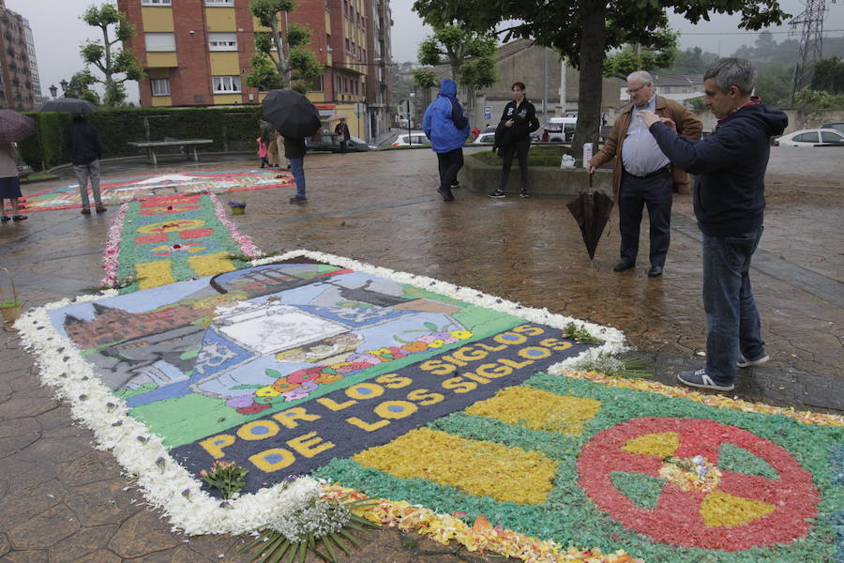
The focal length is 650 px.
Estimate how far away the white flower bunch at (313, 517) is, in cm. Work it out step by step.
Opposite edges: (268, 517), (352, 517)
Actual size ≈ 32.2 cm
Apparent size = 352 - 268 = 84 px
Distance = focal length * actual size / apparent size = 650 * 32.2 / 84 = 249.2 cm
